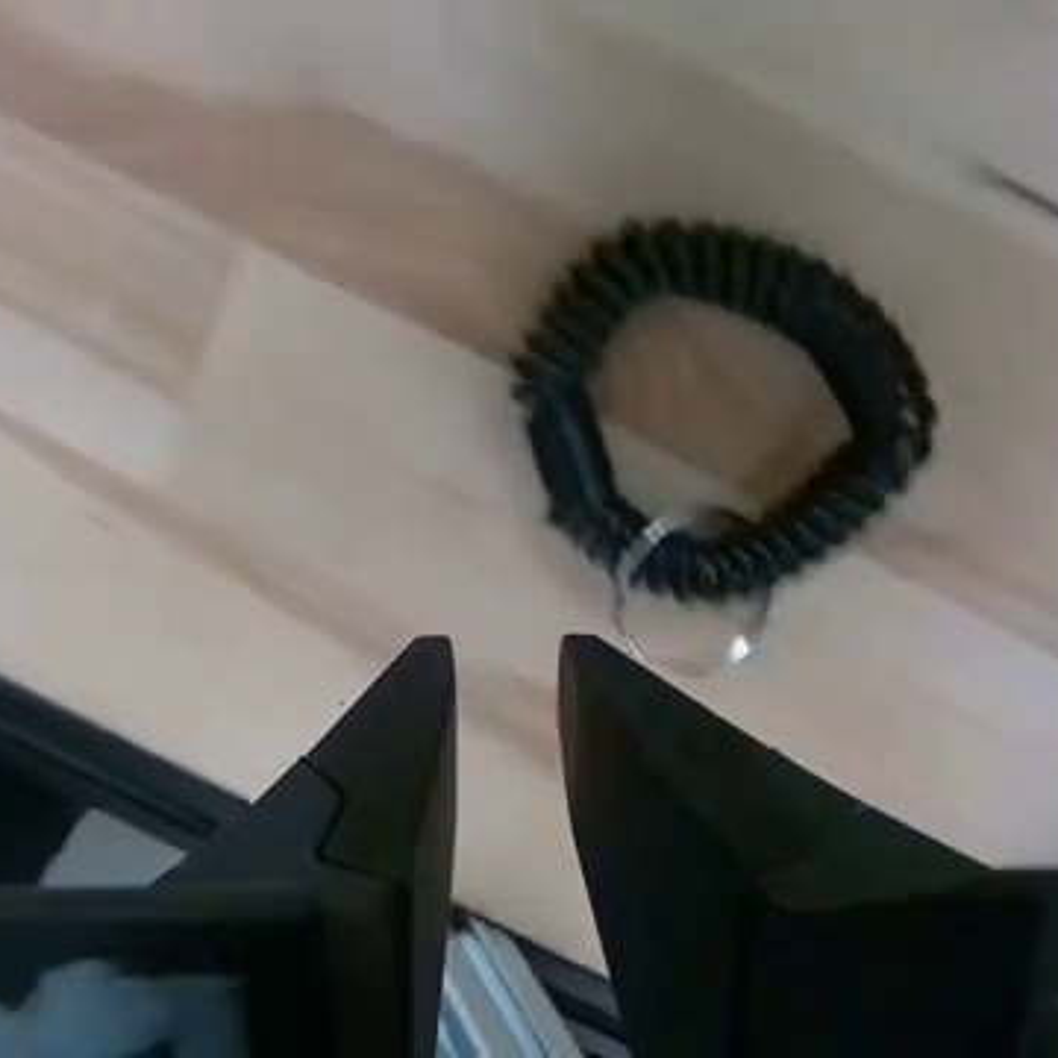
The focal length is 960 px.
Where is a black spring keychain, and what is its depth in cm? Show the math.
Position in the image: (736, 268)
Endpoints: (606, 240), (811, 562)
Apparent size = sqrt((811 - 606)^2 + (562 - 240)^2) = 382 px
Real size ≈ 4.9 cm
Distance from the camera = focal length * real size / apparent size = 960 * 4.9 / 382 = 12.3 cm
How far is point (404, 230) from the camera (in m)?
0.125
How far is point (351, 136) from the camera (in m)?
0.121
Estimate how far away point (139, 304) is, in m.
0.138
